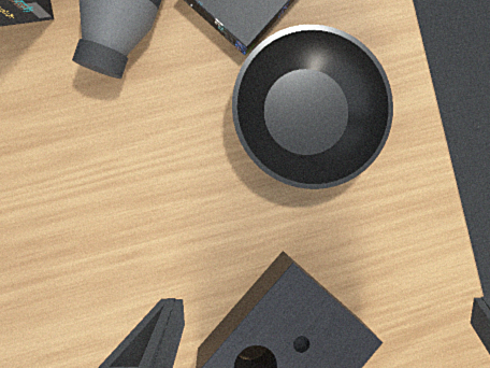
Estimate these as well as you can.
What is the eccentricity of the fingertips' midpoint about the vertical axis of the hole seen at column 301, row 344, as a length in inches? Around 2.8 in.
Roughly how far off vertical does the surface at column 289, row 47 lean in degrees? Around 37°.
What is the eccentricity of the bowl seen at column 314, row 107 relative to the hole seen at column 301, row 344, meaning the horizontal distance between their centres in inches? Around 5.7 in.
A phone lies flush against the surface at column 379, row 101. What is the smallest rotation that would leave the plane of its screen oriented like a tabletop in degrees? Around 64°.
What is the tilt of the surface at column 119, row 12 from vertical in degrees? Around 61°.
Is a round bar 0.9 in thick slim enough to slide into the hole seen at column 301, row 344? No.
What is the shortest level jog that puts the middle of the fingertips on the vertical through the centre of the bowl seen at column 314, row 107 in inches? Around 3.3 in.
